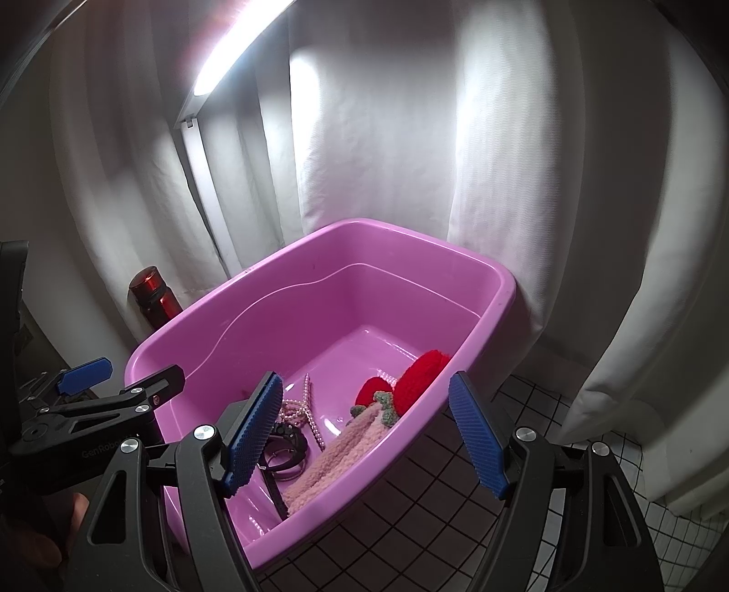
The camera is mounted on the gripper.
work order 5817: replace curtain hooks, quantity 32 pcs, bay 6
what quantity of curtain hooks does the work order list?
32 pcs
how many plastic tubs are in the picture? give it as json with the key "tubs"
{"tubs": 1}
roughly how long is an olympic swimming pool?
50 metres
How far is the pink plastic tub seen at (497,283) from where the picture was taken? Reply in plain English.
It's about 25.0 centimetres away.
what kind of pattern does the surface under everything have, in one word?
grid
Depth to the spot seen at (433,515), please. Reply in plain English.
Close to 24.7 centimetres.
What's the depth to the spot seen at (285,449)? Reply in plain English.
It's roughly 31.7 centimetres from the lens.
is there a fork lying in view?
no, there's no fork in view.
